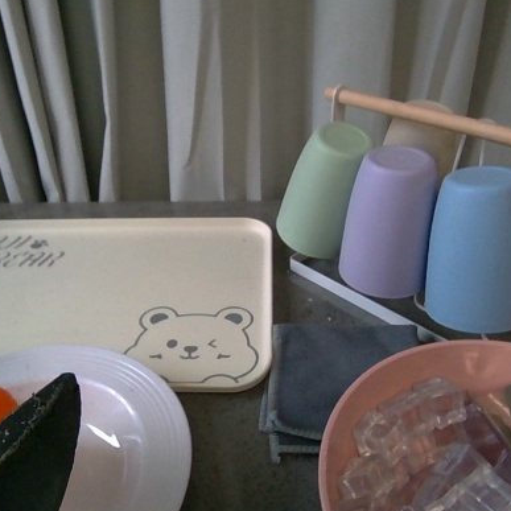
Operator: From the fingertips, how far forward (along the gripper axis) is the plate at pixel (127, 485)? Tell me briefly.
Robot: Roughly 14.1 cm.
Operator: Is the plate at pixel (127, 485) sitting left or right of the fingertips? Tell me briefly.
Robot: The plate at pixel (127, 485)? left.
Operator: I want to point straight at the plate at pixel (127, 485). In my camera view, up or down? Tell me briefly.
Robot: Down.
